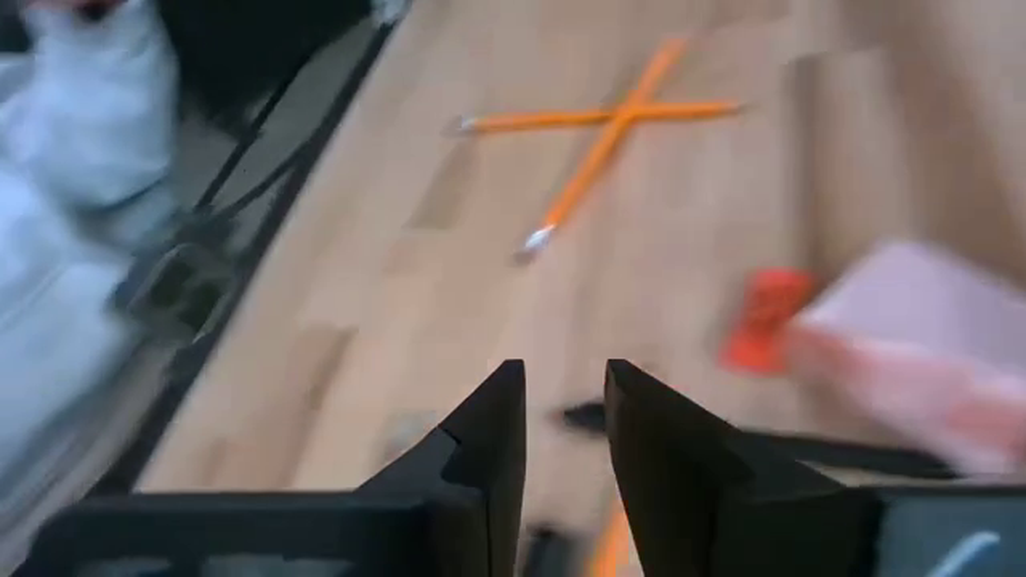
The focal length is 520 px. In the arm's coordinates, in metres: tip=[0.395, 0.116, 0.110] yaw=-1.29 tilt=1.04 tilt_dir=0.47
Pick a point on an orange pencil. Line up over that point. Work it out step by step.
Orange pencil: at (667, 55)
Going straight down, the gripper lands at: (642, 511)
Offset right in the image ≈ 0.054 m
Offset up in the image ≈ 0.270 m
Image right, in the arm's axes = (cos(yaw), sin(yaw)) = (cos(-1.29), sin(-1.29)) = (0.277, -0.961)
Image up, in the arm's axes = (-sin(yaw), cos(yaw)) = (0.961, 0.277)
Move = offset right × image right + offset up × image up = 0.054 × (0.277, -0.961) + 0.270 × (0.961, 0.277) = (0.274, 0.023) m
New position = tip + move = (0.395, 0.116) + (0.274, 0.023) = (0.669, 0.139) m
Length of the move = √(0.274² + 0.023²) = 0.275 m
Lined up before moving (within 0.02 m)? 0.275 ≥ 0.02, so no
